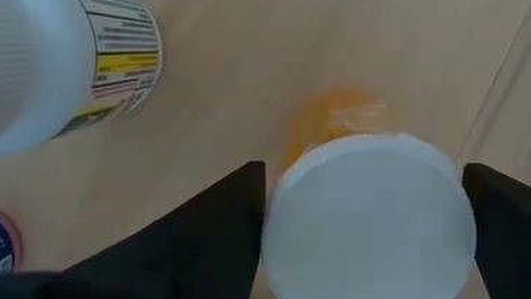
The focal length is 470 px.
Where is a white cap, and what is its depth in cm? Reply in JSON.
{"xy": [371, 218], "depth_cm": 9.2}
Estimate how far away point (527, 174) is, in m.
0.227
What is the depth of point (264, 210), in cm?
9.7
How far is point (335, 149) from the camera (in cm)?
9.1
